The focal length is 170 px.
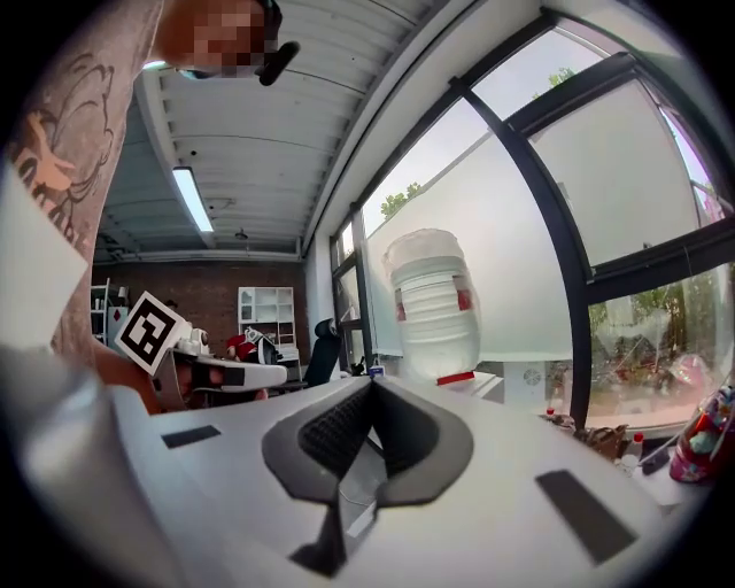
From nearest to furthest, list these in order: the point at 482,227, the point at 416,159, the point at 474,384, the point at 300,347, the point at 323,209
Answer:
1. the point at 474,384
2. the point at 482,227
3. the point at 416,159
4. the point at 323,209
5. the point at 300,347

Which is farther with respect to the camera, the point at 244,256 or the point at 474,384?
the point at 244,256

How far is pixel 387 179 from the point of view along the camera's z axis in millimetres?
1581

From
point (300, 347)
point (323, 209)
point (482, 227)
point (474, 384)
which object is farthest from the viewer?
point (300, 347)

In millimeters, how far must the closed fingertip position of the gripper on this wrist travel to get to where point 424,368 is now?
403

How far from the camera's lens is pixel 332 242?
9.189 ft

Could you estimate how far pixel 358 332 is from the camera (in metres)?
2.13

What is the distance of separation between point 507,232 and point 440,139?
0.88 metres

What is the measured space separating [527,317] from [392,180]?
1.57 meters

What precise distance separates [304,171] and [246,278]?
2.30m

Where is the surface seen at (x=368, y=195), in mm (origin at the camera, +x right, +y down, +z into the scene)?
(-43, -1098, 1842)

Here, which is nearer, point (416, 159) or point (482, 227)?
point (482, 227)

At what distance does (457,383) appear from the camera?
1.357ft

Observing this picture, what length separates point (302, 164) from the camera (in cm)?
164.4

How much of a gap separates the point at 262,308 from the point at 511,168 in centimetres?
356.8

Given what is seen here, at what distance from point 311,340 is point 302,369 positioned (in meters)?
0.55

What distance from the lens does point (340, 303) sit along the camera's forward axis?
2.59m

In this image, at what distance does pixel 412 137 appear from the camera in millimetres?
1174

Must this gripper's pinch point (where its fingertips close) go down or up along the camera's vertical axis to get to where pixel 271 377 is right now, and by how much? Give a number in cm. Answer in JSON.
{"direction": "down", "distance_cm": 4.4}

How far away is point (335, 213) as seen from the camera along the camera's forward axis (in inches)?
87.44

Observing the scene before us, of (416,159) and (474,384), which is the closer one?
(474,384)

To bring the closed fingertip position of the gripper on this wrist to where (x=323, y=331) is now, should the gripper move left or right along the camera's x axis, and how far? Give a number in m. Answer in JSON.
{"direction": "left", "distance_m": 0.445}

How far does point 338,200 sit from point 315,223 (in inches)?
29.39

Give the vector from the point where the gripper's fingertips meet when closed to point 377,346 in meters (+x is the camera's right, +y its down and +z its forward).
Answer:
(0.064, 0.517, 1.668)

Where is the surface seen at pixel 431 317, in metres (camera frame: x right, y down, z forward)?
(0.157, 0.068, 0.443)

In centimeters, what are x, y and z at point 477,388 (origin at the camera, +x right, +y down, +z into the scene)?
(29.0, 26.7, 40.1)

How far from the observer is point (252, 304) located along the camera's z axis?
107.18 inches
